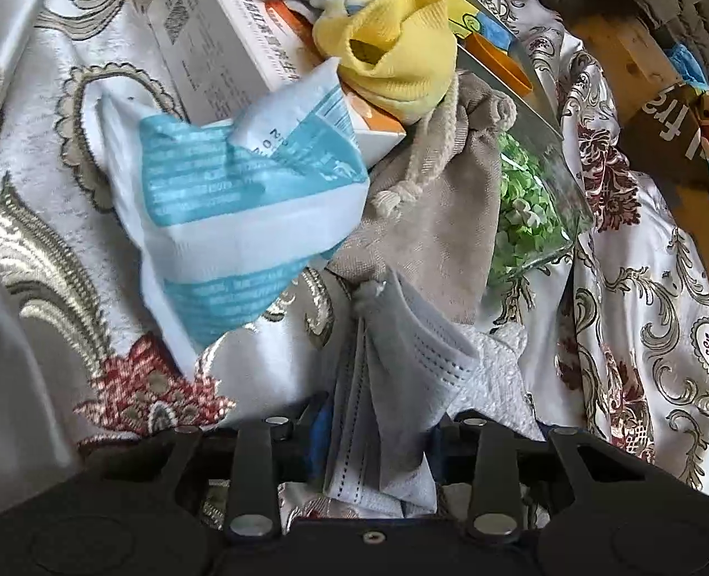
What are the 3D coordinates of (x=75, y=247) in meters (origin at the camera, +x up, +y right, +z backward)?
(0.012, -0.078, -0.097)

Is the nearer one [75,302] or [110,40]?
[75,302]

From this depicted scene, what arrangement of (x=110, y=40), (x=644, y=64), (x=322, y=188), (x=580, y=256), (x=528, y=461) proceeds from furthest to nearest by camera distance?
(x=644, y=64)
(x=580, y=256)
(x=110, y=40)
(x=322, y=188)
(x=528, y=461)

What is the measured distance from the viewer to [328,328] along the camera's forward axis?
0.148 metres

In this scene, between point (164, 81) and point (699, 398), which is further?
point (699, 398)

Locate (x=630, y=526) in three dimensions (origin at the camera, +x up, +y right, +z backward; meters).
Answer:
(-0.039, 0.045, -0.048)

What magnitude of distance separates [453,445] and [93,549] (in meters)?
0.087

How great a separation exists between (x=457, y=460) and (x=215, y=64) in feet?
0.524

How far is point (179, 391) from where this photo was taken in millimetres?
106

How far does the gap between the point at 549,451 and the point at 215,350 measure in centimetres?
9.5

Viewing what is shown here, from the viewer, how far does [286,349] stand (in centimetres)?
13.3

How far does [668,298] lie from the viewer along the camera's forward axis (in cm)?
40.0

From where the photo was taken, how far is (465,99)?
201mm

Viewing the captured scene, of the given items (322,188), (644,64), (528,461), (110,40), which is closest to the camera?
(528,461)

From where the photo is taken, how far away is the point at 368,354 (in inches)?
5.48

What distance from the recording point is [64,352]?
3.50 inches

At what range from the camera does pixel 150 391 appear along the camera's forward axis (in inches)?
3.97

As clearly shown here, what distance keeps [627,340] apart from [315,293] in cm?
39.4

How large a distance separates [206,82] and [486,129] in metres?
0.152

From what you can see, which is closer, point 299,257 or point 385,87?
point 299,257

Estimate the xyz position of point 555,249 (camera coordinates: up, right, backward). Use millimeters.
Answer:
(30, 154, -292)

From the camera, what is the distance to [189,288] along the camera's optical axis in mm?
97

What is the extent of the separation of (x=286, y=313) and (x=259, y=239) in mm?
45
